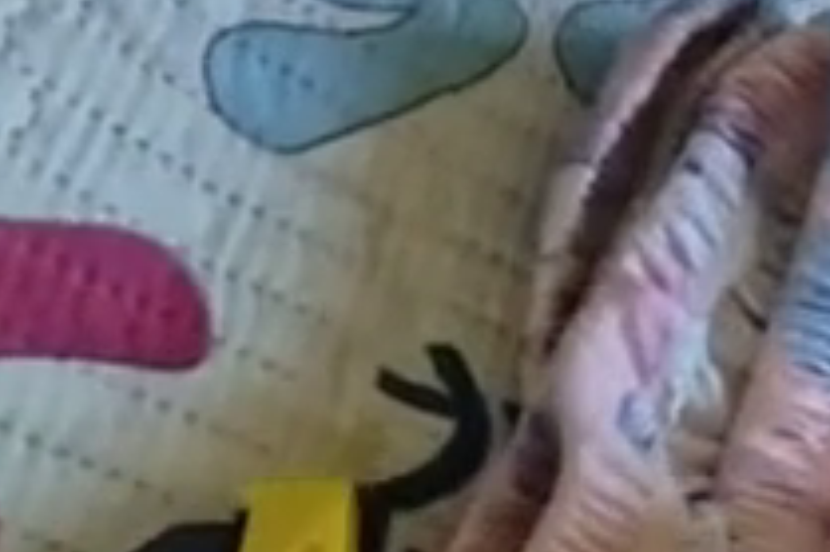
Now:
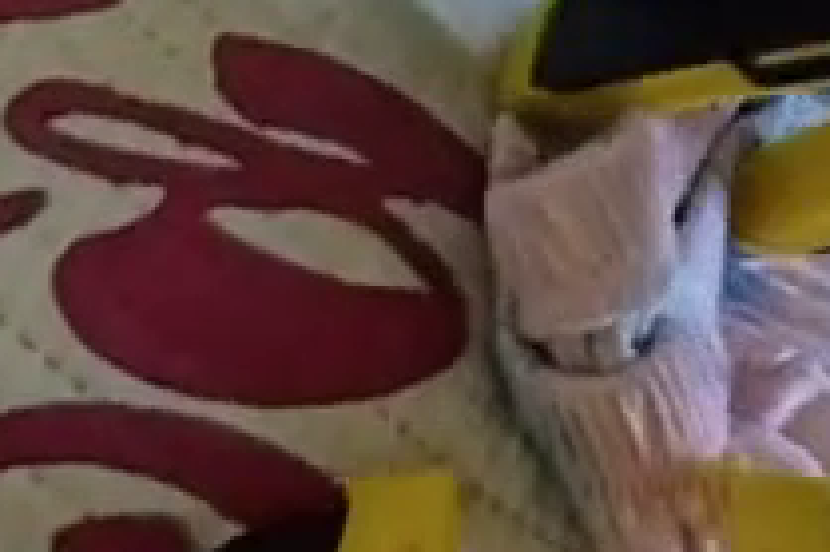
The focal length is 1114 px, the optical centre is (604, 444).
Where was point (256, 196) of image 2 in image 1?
out of view
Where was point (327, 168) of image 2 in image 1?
out of view
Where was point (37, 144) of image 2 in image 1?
out of view
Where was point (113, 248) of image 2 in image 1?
out of view
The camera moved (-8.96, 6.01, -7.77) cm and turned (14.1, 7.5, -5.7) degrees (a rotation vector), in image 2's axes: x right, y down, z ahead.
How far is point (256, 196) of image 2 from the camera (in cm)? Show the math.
In image 1: out of view, so can't triangulate
Depth ≈ 18.1 cm
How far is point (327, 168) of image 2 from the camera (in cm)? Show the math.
In image 1: out of view, so can't triangulate
Depth ≈ 19.4 cm
